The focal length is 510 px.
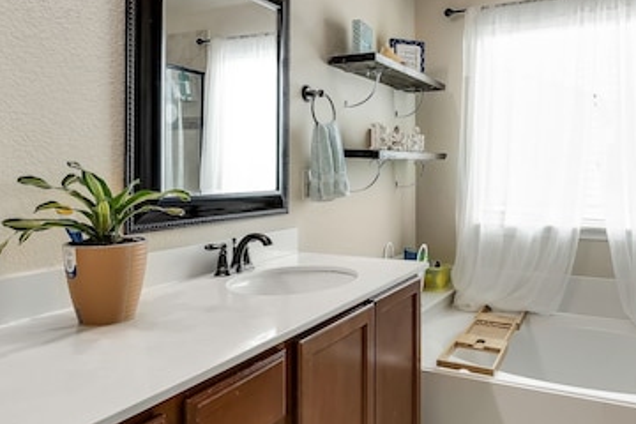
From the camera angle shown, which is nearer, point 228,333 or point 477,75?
point 228,333

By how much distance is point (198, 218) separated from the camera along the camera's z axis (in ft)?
5.43

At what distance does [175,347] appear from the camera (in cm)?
104

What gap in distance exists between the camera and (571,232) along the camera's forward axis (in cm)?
258

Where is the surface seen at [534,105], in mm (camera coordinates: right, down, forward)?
(1184, -583, 2637)

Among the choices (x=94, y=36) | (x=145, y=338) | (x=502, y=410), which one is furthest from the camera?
(x=502, y=410)

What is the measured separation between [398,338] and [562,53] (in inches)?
73.5

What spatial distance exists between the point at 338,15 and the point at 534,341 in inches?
75.0

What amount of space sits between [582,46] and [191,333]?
2.43m

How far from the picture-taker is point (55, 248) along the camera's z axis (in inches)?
52.2

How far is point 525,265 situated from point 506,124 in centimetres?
78

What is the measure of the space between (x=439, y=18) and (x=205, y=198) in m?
2.05

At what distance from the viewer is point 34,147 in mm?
1255

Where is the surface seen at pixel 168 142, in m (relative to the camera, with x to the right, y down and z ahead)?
(-0.42, -0.21, 1.54)

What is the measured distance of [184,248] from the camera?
5.33 feet

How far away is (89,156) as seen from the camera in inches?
53.7

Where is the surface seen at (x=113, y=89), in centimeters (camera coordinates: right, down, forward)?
(-53, -33, 140)

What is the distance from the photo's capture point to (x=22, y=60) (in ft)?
3.98

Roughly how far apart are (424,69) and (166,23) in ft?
5.95

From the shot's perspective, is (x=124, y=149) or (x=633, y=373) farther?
(x=633, y=373)

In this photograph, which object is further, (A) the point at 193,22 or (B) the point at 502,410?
(B) the point at 502,410

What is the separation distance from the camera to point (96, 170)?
1380mm

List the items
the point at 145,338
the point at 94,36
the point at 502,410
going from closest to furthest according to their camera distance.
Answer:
the point at 145,338 → the point at 94,36 → the point at 502,410
